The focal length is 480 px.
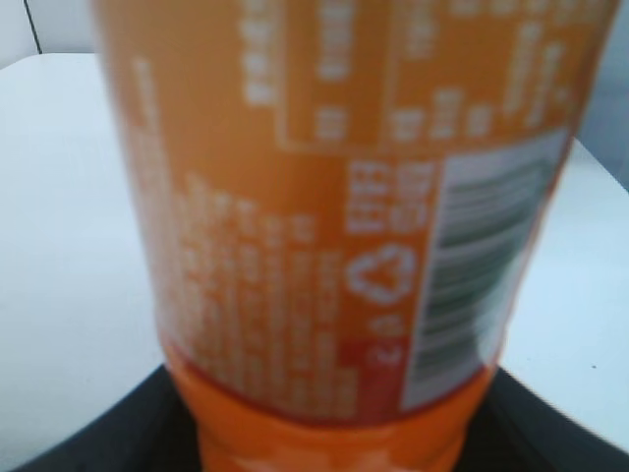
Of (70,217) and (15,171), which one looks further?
(15,171)

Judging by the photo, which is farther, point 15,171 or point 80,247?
point 15,171

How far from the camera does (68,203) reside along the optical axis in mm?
325

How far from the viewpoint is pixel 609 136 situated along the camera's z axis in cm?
63.2

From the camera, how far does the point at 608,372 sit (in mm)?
210

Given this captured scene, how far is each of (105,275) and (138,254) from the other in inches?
0.87

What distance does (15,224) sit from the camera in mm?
303

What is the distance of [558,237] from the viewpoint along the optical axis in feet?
0.95

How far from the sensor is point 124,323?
0.770 feet

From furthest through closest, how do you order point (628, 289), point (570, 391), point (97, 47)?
point (97, 47) > point (628, 289) > point (570, 391)

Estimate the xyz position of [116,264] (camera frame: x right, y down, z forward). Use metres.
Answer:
(-0.111, 0.025, 0.272)

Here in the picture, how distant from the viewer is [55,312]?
24.1 centimetres

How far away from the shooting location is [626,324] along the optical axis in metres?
0.23

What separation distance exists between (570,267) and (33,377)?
27.0 centimetres

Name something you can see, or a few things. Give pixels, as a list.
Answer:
- label [324, 198]

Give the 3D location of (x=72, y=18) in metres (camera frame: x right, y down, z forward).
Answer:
(-0.293, -0.244, 0.589)

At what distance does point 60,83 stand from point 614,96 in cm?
64.8

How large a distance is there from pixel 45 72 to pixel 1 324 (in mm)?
409
